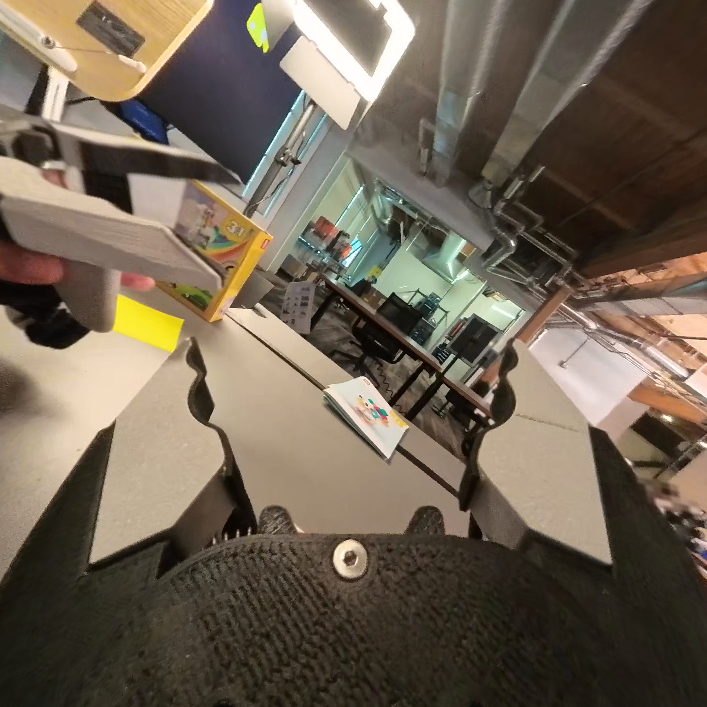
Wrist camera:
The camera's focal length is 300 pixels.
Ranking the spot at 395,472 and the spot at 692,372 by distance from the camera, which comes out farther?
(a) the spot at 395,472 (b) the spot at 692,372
(b)
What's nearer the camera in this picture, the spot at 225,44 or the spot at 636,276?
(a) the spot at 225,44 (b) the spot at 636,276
(a)
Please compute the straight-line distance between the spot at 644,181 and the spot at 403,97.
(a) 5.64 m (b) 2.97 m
(b)
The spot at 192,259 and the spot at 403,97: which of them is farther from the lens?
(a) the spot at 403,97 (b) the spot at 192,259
(a)
